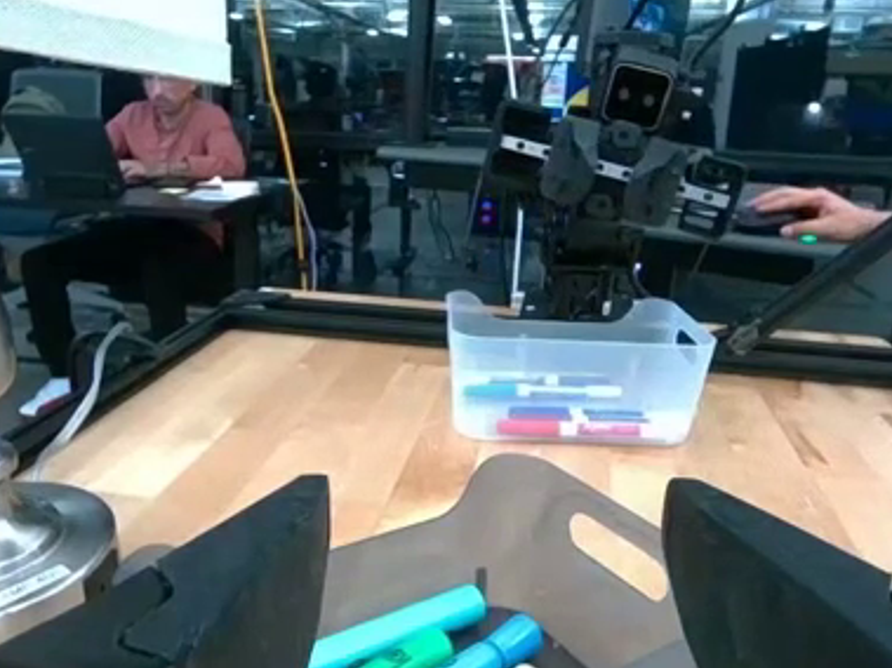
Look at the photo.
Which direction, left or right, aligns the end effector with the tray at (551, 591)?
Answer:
right
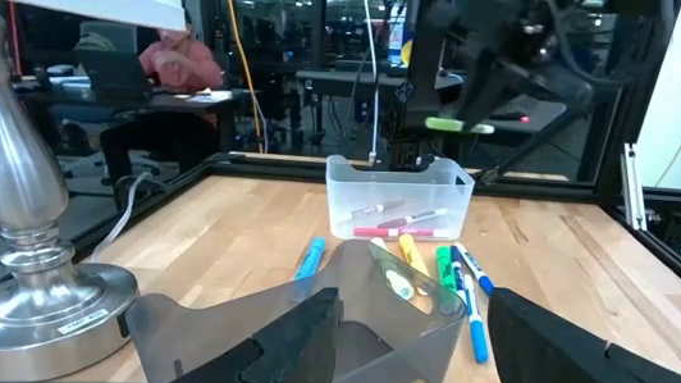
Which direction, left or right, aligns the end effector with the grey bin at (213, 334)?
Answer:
left
